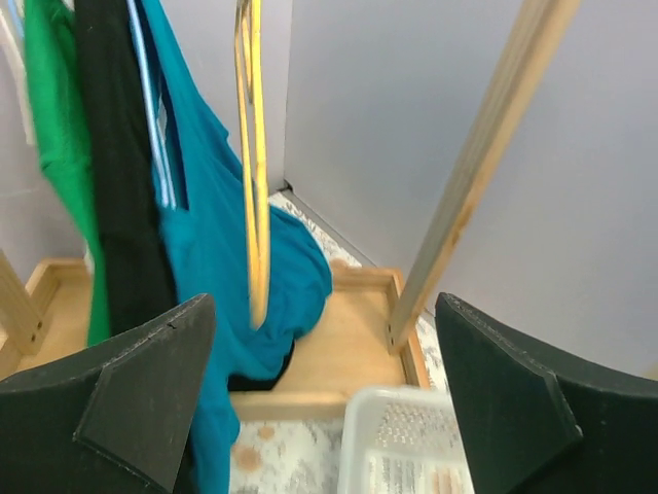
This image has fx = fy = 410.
does the green shirt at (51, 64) fall within 30 cm of gripper tips
(Y/N)
Y

